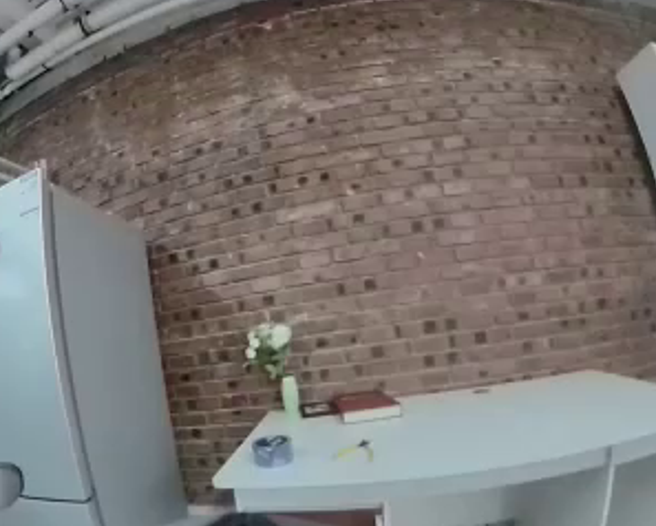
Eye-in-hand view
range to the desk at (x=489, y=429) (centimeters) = 68.8
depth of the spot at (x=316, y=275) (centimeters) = 120.2
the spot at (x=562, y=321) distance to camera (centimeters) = 117.1
